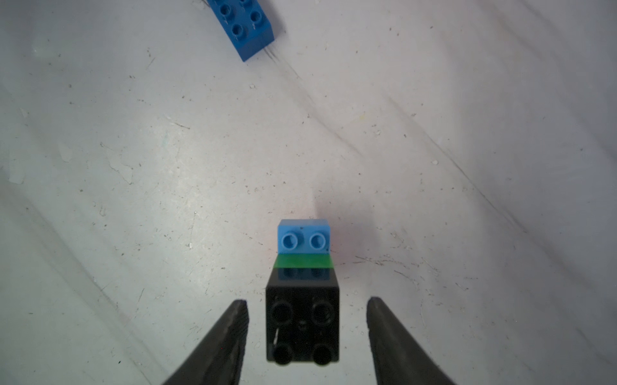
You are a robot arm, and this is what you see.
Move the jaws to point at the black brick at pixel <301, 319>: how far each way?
2 mm to the left, 1 mm down
